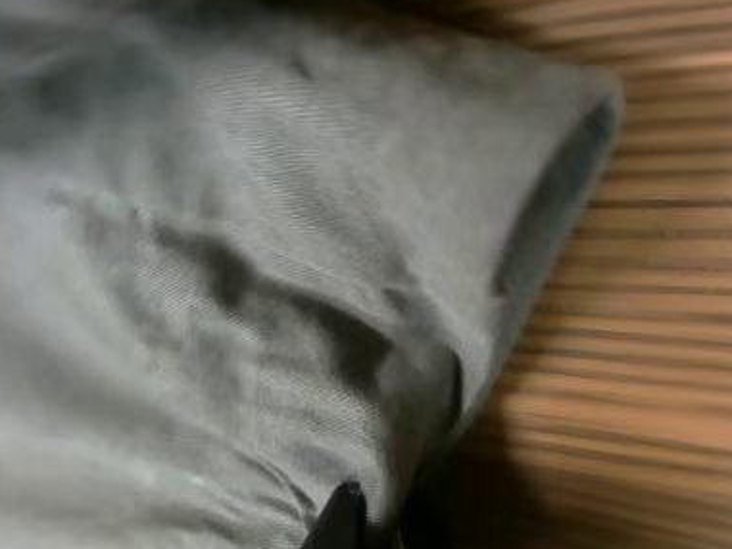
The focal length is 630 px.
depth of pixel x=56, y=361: 0.121 m
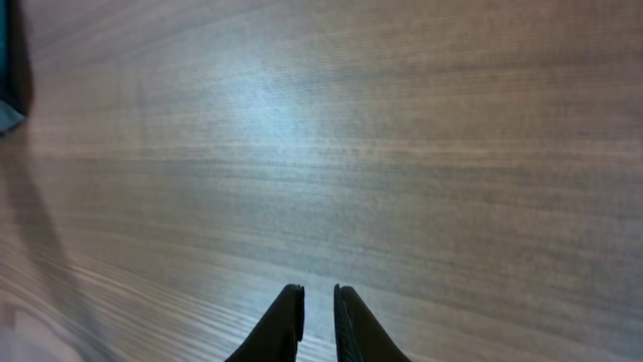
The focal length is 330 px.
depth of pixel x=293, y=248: 0.238 m
